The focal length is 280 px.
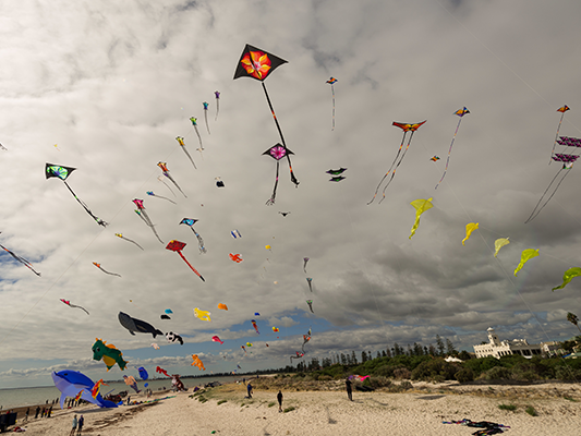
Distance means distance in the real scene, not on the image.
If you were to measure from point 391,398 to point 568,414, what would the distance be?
9821 mm

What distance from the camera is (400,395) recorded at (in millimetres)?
23656

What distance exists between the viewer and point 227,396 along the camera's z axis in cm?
3531

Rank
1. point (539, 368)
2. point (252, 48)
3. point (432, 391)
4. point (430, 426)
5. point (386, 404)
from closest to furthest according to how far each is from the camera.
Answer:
point (252, 48)
point (430, 426)
point (386, 404)
point (432, 391)
point (539, 368)

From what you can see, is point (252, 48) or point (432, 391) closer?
point (252, 48)

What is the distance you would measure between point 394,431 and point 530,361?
24.1 metres

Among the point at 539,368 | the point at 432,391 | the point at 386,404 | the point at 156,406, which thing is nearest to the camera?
the point at 386,404

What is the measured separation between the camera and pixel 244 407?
2465 cm

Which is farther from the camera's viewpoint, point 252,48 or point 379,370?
point 379,370

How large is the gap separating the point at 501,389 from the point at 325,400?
1277cm

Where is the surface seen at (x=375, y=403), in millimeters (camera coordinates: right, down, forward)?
(5444, 12773, 20576)

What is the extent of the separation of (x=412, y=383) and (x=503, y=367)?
853cm

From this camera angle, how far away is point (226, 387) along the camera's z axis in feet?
181

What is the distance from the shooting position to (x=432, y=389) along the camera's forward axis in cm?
2575

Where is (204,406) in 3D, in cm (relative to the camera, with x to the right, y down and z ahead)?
(-1009, 2084, 3061)

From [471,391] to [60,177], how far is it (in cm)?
3026

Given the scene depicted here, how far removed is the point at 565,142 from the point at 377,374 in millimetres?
35457

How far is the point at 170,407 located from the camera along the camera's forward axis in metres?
33.4

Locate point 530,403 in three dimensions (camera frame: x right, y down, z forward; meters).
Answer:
(12.89, 10.27, 17.71)

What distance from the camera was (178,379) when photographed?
51.1 m

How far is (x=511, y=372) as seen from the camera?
28.9m

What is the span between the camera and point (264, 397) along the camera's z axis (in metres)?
28.9

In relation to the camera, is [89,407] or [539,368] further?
[89,407]
